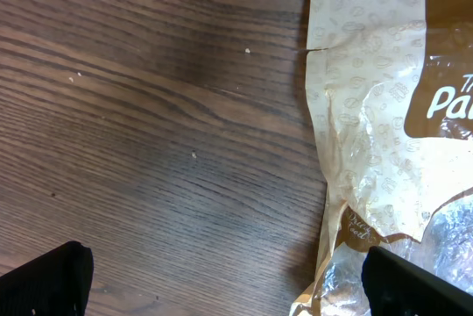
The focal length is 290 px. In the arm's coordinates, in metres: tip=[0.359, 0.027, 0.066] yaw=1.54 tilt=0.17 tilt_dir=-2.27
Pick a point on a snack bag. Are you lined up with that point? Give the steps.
Snack bag: pixel (405, 82)
Where the gripper would land: (240, 174)
Gap right in the picture ≈ 0.066 m
Gap up in the picture ≈ 0.055 m
Picture right, in the arm's axes = (cos(yaw), sin(yaw)) = (cos(1.54), sin(1.54)) = (0.031, 1.000)
Picture up, in the arm's axes = (-sin(yaw), cos(yaw)) = (-1.000, 0.031)
Move = gap right × picture right + gap up × picture up = 0.066 × (0.031, 1.000) + 0.055 × (-1.000, 0.031) = (-0.053, 0.068) m
New position = tip + move = (0.359, 0.027) + (-0.053, 0.068) = (0.306, 0.095) m
Length of the move = √((-0.053)² + 0.068²) = 0.086 m
Lined up (within 0.02 m)? 0.086 ≥ 0.02, so no
